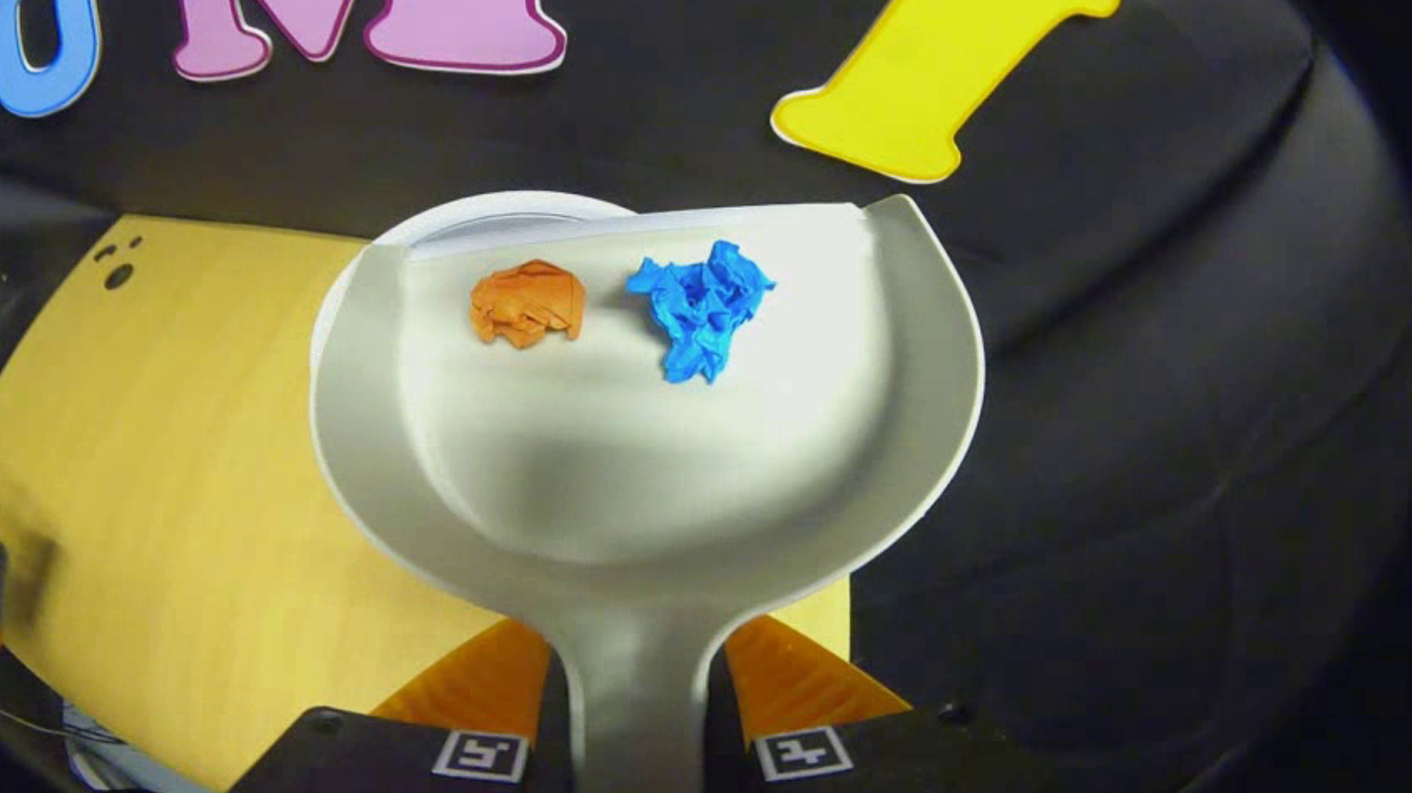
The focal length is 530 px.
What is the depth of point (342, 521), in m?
0.242
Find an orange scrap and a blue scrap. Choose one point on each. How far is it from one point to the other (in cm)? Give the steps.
Orange scrap: at (531, 300), depth ≈ 16.7 cm
Blue scrap: at (708, 291), depth ≈ 15.9 cm
Gap across the image ≈ 5.5 cm
Depth gap = 16.7 − 15.9 = 0.8 cm
Straight-line distance = √(gap across the image² + depth gap²) = √(5.5² + 0.8²) = 5.6 cm
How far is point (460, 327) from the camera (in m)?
0.171
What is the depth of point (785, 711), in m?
0.075
